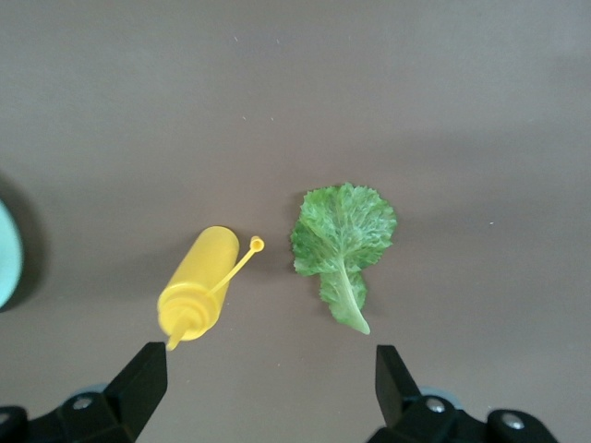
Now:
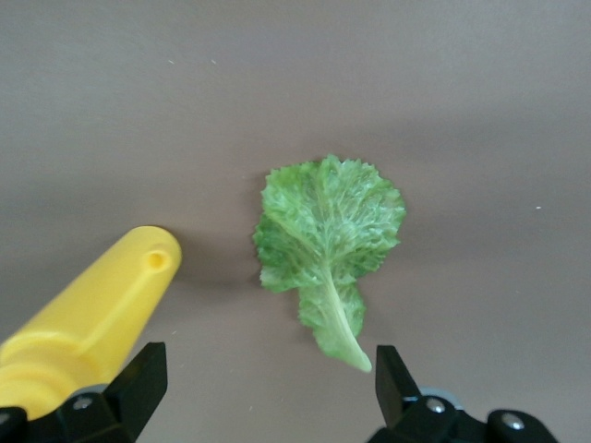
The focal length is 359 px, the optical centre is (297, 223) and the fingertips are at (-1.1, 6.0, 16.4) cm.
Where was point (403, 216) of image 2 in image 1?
[395, 225]
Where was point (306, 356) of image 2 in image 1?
[322, 325]
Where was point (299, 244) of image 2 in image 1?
[322, 242]
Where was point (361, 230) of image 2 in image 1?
[366, 234]
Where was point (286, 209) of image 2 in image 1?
[316, 218]
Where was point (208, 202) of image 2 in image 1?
[260, 211]
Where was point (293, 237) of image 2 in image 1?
[318, 237]
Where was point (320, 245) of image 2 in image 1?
[337, 243]
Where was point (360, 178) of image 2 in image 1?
[366, 199]
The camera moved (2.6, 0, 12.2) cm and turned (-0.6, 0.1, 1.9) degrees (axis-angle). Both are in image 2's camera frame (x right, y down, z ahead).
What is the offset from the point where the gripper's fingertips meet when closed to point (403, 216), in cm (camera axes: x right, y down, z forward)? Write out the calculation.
Match in image 1: (395, 225)
Lens distortion: small
Corrected for the turn = (395, 225) rotated by (0.6, -0.1, -1.9) degrees = (394, 218)
Parallax in x = 394 - 403 = -9 px, too small to triangulate
Depth: about 27.6 cm
Right of the camera = (x - centre x) * depth / focal length = (403 - 297) * 27.6 / 359 = 8.1 cm
Down from the camera = (y - centre y) * depth / focal length = (216 - 223) * 27.6 / 359 = -0.5 cm
From the fingertips = (right, down, depth) - fingertips = (8.1, -0.5, 27.6) - (-1.1, 6.0, 16.4) = (9.2, -6.5, 11.2) cm
Between the fingers? no
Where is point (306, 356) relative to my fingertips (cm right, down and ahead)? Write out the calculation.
Match in image 1: (322, 325)
Lens distortion: small
Corrected for the turn = (322, 325) rotated by (0.6, -0.1, -1.9) degrees = (325, 320)
Parallax in y = 320 - 356 = -36 px
Pixels from centre = 320 - 223 = 97 px
Depth = (focal length * move down - pixels from centre * move ahead) / parallax = (359 * 0 - 97 * 12.2) / (-36) = (0 - 1183.4) / (-36) = -1183.4 / (-36) = 32.9 cm
Right of the camera: about 0.8 cm
Down from the camera: about 12.3 cm
From the fingertips = (right, down, depth) - fingertips = (0.8, 12.3, 32.9) - (-1.1, 6.0, 16.4) = (1.9, 6.3, 16.5) cm
Between the fingers? no
